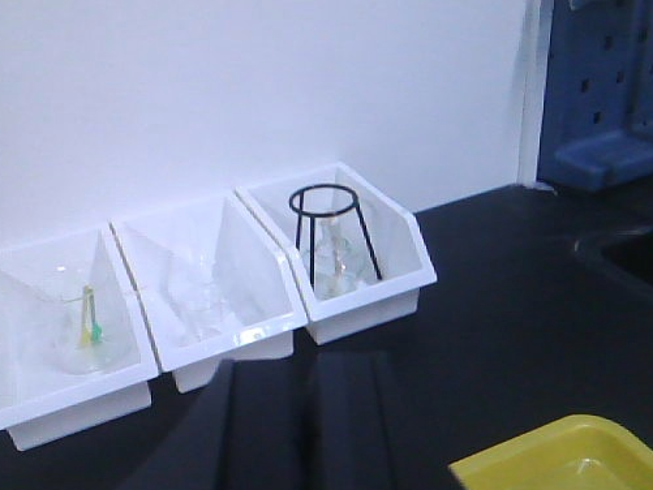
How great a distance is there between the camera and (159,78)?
72.9 cm

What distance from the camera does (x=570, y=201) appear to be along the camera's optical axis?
0.974 metres

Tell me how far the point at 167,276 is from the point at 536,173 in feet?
1.956

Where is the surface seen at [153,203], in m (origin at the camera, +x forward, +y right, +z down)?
(0.791, -0.215, -0.051)

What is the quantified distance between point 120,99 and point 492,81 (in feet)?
1.717

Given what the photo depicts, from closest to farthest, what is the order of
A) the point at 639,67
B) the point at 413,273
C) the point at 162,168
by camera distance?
the point at 413,273 → the point at 162,168 → the point at 639,67

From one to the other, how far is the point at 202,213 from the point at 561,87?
55.4 cm

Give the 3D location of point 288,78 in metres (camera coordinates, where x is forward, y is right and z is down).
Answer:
(0.799, -0.047, -0.207)

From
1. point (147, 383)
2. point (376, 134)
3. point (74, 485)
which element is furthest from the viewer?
point (376, 134)

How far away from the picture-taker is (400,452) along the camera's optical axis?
0.087 m

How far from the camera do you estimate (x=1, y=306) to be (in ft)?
2.312

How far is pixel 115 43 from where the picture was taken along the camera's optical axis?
69.2cm

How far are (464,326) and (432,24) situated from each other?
0.401 metres

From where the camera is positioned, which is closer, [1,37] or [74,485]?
[74,485]

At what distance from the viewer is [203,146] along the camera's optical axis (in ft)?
2.588

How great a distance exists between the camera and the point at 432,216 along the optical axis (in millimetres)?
964

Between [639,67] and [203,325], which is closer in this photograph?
[203,325]

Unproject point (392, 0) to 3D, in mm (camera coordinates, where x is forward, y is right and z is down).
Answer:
(816, 83, -308)

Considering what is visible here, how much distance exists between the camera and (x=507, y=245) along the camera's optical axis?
884 millimetres

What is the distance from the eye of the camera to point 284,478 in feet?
0.278

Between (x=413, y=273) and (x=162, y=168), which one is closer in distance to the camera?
(x=413, y=273)

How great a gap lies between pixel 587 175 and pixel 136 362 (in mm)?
691

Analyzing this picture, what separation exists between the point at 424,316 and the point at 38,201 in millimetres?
464
